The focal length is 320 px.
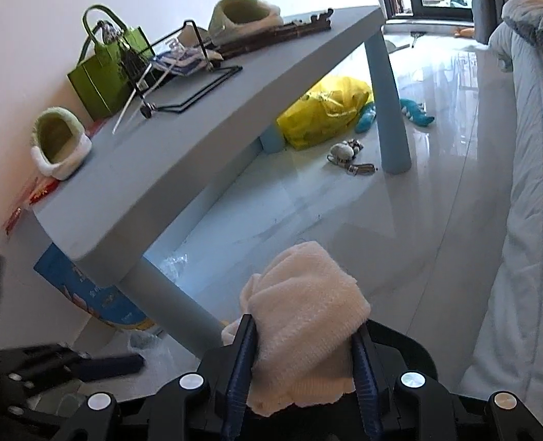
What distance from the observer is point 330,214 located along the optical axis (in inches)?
31.88

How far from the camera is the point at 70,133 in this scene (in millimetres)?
476

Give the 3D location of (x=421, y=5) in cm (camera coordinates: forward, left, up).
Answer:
(158.5, -96.0, 147.9)

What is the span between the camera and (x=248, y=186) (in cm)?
102.7

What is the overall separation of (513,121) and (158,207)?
3.574 feet

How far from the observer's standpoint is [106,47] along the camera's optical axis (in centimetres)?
52.7

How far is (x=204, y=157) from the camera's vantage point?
316 millimetres

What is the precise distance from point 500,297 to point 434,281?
1.138 ft

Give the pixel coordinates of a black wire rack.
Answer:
[210, 92]

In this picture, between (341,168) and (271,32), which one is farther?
(341,168)

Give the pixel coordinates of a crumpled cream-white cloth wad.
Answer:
[308,325]

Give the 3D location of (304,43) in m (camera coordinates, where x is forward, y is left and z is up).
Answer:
(0.444, -0.046, 0.282)

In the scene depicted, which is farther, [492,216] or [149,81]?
[492,216]

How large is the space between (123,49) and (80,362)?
0.641m

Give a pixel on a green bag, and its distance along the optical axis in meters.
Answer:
(107, 68), 0.549 meters

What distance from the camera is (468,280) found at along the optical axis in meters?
0.542

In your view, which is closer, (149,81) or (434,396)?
(434,396)

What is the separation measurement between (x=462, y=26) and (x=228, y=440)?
85.74 inches

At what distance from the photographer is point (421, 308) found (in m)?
0.548

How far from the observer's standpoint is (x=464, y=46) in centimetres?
131.2
